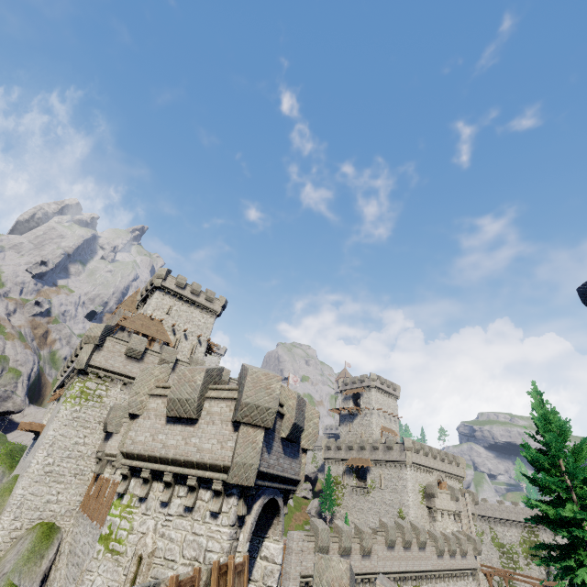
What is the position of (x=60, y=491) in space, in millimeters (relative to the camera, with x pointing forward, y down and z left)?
(20797, 14005, 16475)

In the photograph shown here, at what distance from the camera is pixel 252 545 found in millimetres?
11781

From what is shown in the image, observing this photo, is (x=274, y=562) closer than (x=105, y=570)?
No

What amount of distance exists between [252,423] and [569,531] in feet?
57.9

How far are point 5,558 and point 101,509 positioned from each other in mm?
7259

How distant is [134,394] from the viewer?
11.9 metres

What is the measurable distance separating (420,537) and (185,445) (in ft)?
119

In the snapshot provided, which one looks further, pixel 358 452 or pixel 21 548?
pixel 358 452

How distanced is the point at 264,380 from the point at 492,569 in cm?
6211

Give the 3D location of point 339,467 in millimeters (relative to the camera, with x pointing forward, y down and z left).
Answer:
(59562, 35272, -9400)

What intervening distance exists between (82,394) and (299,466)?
19.9 meters

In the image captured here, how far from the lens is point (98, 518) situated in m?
16.9

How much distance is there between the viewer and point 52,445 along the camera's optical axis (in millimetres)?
21344

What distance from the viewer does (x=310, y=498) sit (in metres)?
65.6

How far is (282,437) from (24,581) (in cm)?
1896

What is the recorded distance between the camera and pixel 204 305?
153 feet

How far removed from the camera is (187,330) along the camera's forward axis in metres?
43.8

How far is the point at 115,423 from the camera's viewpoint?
72.2 feet

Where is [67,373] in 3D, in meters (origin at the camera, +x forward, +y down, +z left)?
(29.56, 8.08, 22.77)

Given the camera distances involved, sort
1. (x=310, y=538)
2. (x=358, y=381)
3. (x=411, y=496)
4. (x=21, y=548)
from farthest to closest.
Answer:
(x=358, y=381)
(x=411, y=496)
(x=310, y=538)
(x=21, y=548)

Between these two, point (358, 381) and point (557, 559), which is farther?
point (358, 381)

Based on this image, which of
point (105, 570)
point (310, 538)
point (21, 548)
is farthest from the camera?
point (310, 538)

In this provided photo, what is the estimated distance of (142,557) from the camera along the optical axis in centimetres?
916
